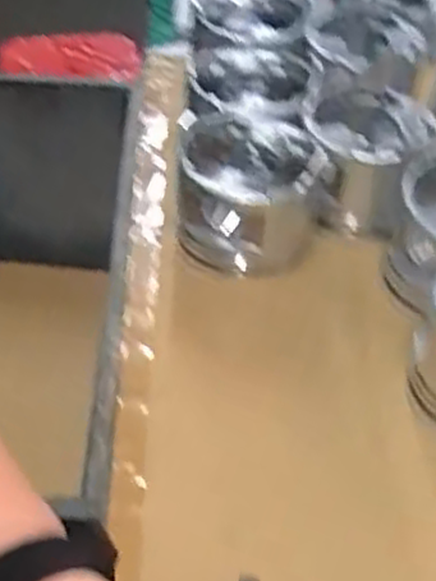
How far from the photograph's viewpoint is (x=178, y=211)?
0.632m

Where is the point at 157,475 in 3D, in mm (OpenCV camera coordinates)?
(-40, 123, 539)

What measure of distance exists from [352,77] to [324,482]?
35.8cm

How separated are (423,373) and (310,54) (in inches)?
13.22

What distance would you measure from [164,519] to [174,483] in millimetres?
38

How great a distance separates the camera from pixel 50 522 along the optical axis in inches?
12.63

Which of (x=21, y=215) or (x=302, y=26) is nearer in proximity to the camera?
(x=302, y=26)

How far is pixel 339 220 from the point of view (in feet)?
2.224

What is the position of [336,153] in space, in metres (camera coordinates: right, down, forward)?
(0.089, -0.100, 0.648)

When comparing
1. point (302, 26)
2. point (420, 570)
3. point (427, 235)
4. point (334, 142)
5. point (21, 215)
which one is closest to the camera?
point (420, 570)

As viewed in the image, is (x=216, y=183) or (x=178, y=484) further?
(x=216, y=183)

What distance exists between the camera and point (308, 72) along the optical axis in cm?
73.0

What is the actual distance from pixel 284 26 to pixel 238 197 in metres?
0.271

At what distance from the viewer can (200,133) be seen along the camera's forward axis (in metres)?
0.660

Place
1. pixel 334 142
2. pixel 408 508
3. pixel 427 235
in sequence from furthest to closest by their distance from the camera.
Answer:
pixel 334 142 > pixel 427 235 > pixel 408 508

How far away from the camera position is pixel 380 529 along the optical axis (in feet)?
1.604

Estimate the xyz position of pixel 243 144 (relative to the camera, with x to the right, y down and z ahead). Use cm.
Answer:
(1.9, -11.1, 67.1)

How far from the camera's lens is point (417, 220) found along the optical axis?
1.941ft

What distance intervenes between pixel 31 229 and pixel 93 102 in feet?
0.829

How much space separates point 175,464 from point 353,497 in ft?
0.394

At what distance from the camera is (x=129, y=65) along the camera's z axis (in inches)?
75.08

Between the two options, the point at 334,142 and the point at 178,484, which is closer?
the point at 178,484

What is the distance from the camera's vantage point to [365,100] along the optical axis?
2.354ft
